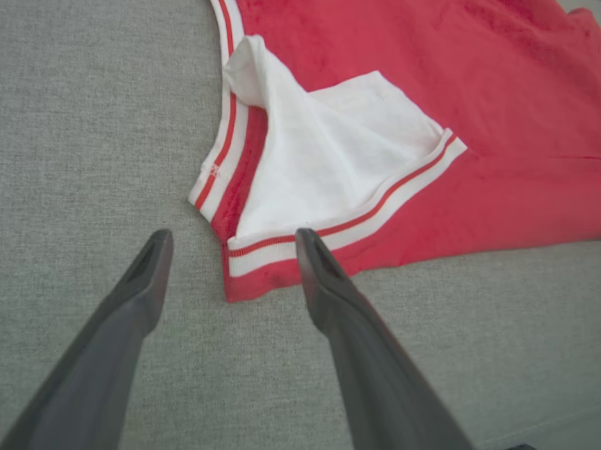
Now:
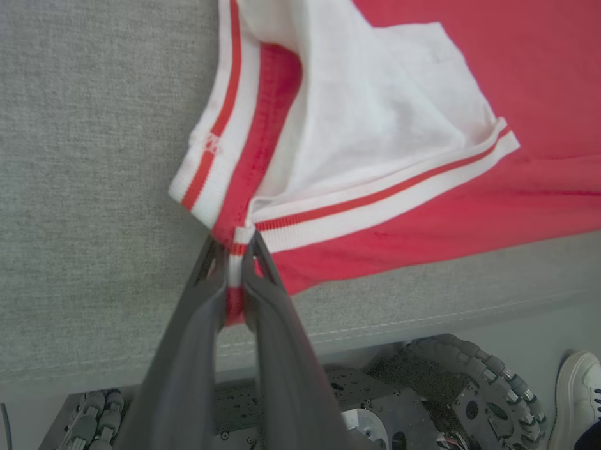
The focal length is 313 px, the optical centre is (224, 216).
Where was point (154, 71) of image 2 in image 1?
[191, 254]
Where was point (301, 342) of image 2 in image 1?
on the gripper
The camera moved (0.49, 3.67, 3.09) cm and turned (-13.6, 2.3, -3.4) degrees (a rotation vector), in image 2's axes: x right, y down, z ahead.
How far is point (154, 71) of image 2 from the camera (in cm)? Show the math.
Match in image 1: (191, 254)
Lens distortion: small
With the camera's turn undone = (191, 254) rotated by (13.6, -2.3, 3.4) degrees = (178, 177)
Shift in y = 177 - 71 = 106 px
Pixels from centre = 177 - 216 = -39 px
Depth = (focal length * move down - pixels from centre * move ahead) / shift = (313 * 3.67 - (-39) * 3.09) / 106 = (1148.71 - (-120.51)) / 106 = 1269.22 / 106 = 12.0 cm
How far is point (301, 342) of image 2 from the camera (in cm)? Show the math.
Match in image 1: it moves with the camera, so can't triangulate
Estimated depth ≈ 6.4 cm
